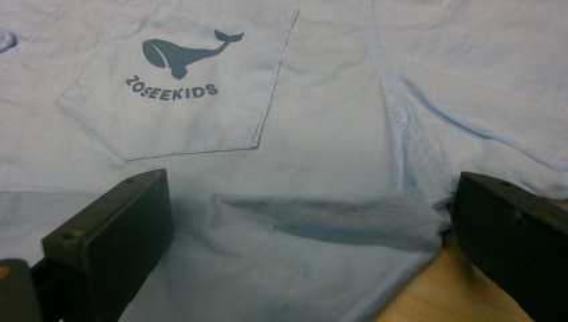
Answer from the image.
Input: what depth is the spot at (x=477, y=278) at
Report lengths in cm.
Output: Around 8.9 centimeters.
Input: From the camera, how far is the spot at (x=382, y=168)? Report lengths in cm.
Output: Around 11.9 centimeters.
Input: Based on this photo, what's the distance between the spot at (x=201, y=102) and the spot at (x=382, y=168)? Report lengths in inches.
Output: Around 3.9 inches.
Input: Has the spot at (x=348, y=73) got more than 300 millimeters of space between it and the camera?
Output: No.
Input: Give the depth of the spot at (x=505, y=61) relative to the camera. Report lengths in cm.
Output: Around 16.5 centimeters.
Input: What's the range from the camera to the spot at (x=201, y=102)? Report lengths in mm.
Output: Around 156 millimeters.
